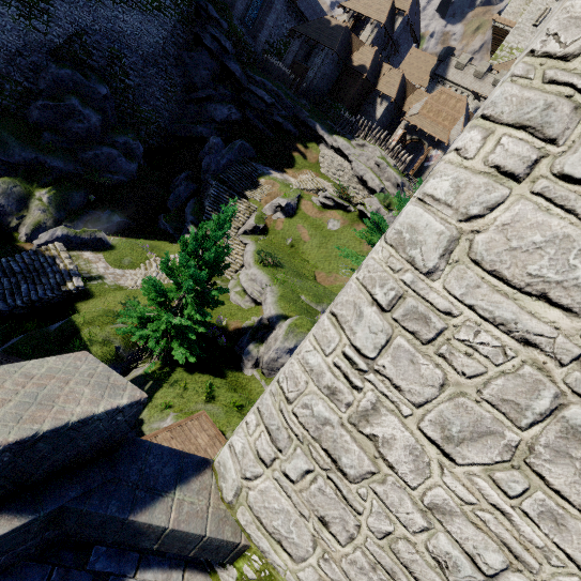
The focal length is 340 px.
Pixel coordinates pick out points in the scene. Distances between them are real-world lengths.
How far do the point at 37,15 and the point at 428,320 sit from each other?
32.5 m

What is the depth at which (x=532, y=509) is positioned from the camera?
8.31 ft

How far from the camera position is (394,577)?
309 centimetres

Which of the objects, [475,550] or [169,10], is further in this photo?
[169,10]

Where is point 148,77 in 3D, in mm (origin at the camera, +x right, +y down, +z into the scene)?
(-12200, -18150, 29591)

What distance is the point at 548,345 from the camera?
2464 millimetres

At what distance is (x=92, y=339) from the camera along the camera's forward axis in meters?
14.7

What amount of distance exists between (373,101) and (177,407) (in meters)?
42.3

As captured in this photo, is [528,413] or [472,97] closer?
[528,413]

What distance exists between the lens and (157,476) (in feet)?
13.2

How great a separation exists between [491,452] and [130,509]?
11.8ft

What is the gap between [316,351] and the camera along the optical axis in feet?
11.7

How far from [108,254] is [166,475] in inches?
820

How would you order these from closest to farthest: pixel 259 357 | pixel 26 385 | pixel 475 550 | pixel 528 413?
pixel 528 413 < pixel 475 550 < pixel 26 385 < pixel 259 357

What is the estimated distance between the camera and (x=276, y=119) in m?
34.9

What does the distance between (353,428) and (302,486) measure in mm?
957

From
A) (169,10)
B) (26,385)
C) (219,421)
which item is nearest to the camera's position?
(26,385)

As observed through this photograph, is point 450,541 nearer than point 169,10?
Yes

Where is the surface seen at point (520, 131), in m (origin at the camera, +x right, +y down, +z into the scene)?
(1.66, -1.15, 2.55)

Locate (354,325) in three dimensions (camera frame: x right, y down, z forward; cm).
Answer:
(61, 34, 327)

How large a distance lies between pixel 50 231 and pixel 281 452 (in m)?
21.8

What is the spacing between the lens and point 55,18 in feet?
77.2

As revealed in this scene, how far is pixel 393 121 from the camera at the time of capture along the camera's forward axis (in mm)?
43807
